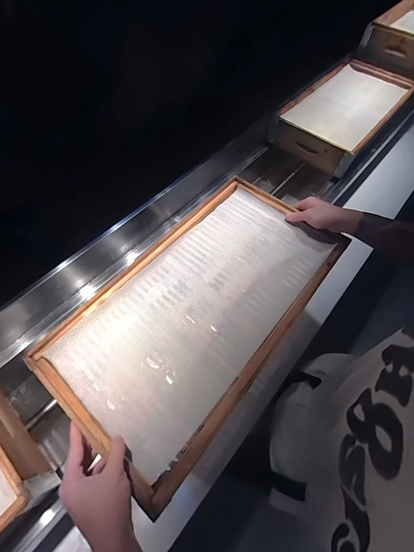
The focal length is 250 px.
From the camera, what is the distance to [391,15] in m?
1.078

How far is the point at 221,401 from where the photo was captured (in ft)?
1.253

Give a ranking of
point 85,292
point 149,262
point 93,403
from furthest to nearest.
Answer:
1. point 85,292
2. point 149,262
3. point 93,403

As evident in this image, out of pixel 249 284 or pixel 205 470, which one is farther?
pixel 205 470

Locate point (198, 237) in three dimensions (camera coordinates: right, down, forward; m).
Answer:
(-0.018, -0.083, 0.547)

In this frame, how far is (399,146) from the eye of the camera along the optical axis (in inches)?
57.79

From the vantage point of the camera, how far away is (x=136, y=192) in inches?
21.33

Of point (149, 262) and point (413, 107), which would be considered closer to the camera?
point (149, 262)

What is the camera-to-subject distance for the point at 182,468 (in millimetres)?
333

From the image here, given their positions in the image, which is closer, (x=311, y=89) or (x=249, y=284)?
(x=249, y=284)

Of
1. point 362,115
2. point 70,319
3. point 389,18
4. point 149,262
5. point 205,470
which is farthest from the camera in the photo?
point 389,18

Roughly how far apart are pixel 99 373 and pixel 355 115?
1169mm

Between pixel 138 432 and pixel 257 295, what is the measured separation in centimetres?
30.0

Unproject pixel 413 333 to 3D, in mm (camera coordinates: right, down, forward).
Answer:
(209, 58, 255)

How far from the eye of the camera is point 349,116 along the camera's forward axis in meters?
0.928

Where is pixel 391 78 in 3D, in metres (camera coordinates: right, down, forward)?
(0.771, -0.825, 1.048)

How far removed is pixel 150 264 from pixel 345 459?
1.383ft

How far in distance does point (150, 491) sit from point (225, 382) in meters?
0.172

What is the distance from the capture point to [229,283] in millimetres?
494

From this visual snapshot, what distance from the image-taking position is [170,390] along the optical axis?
40.1cm

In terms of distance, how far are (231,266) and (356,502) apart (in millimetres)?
371

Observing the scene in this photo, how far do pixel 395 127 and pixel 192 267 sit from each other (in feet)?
3.563

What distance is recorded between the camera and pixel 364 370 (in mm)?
313
